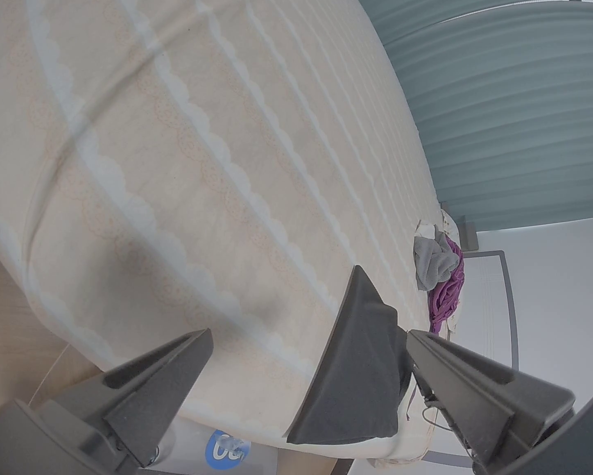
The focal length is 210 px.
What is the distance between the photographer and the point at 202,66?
0.458 feet

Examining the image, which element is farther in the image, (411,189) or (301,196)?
(411,189)

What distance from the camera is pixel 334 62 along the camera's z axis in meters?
0.322

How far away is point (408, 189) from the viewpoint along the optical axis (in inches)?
23.46

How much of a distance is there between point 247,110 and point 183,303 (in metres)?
0.167

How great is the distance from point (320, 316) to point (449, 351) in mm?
166

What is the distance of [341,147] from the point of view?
29.1 cm

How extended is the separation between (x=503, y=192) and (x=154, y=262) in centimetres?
206.9

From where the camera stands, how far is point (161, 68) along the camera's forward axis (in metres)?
0.115

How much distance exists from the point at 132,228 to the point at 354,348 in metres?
0.258

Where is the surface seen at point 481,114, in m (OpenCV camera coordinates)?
(1.247, -0.835, 0.994)

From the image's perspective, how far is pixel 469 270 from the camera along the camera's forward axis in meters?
1.297

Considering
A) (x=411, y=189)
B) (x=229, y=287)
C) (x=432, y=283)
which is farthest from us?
(x=411, y=189)

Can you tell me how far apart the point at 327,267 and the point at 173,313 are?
163 mm

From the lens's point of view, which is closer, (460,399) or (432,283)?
(460,399)

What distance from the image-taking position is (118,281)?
0.097m

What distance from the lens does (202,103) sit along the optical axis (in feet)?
0.465

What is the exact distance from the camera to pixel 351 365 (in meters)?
0.233

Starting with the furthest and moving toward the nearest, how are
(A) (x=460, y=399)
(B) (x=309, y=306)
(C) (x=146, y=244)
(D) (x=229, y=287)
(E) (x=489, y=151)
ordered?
(E) (x=489, y=151) → (B) (x=309, y=306) → (D) (x=229, y=287) → (C) (x=146, y=244) → (A) (x=460, y=399)

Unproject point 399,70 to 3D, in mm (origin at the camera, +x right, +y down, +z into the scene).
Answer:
(680, -1135, 1103)

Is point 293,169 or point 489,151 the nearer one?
point 293,169

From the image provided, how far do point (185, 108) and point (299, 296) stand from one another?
0.185 metres

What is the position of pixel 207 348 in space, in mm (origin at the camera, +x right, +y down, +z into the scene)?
(-45, 55, 95)
